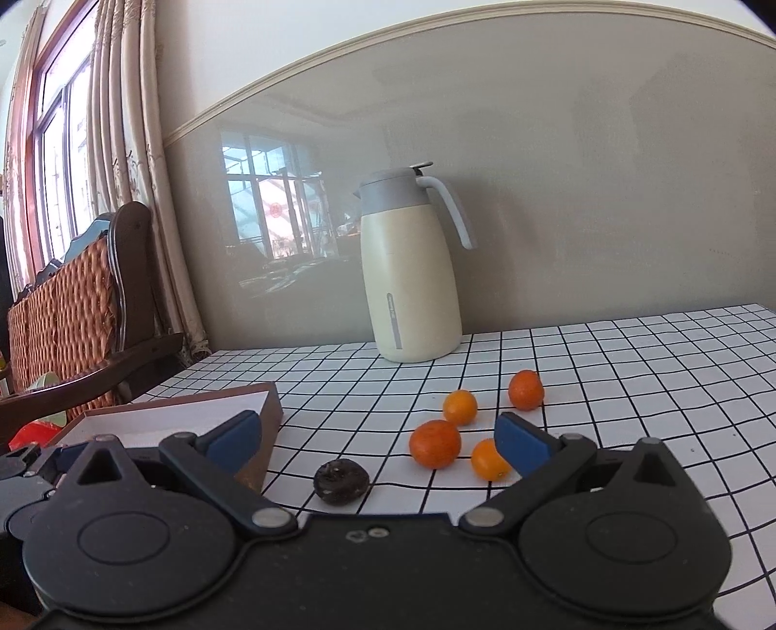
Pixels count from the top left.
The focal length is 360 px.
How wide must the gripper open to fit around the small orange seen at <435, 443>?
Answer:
For the small orange seen at <435, 443>, the width is 1.6in.
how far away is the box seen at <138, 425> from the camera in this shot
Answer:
The z-distance from the camera to the box seen at <138, 425> is 15.7in.
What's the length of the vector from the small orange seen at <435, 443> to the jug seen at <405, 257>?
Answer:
The distance separating the small orange seen at <435, 443> and the jug seen at <405, 257> is roughly 10.6in.
